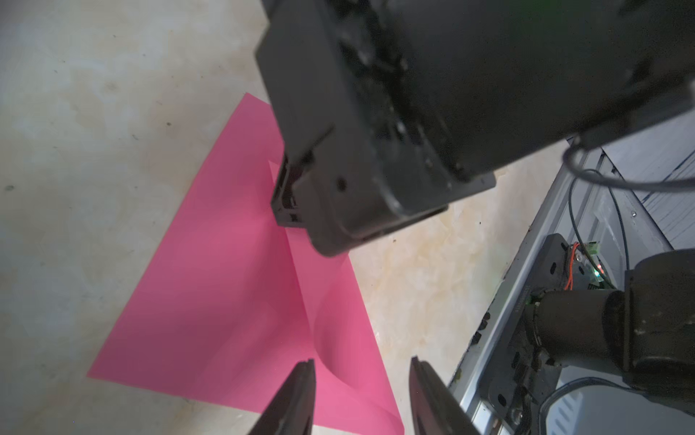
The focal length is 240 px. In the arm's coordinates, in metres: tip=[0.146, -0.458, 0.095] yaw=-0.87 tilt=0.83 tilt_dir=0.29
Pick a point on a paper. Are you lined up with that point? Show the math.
Paper: at (240, 305)
Spot straight below the gripper: (307, 338)
Offset right in the picture: about -0.044 m
Offset up in the picture: about 0.020 m
Picture right, in the arm's axes = (cos(yaw), sin(yaw)) = (cos(-0.87), sin(-0.87)) = (0.645, -0.764)
Picture up, in the arm's axes = (-sin(yaw), cos(yaw)) = (0.764, 0.645)
Move = offset right * picture right + offset up * picture up = -0.044 * (0.645, -0.764) + 0.020 * (0.764, 0.645) = (-0.013, 0.047) m
Goal = tip + move = (0.146, -0.458) + (-0.013, 0.047) = (0.133, -0.411) m
Length of the move = sqrt((-0.013)^2 + 0.047^2) = 0.049 m
Lined up (within 0.02 m)? 0.049 >= 0.02, so no
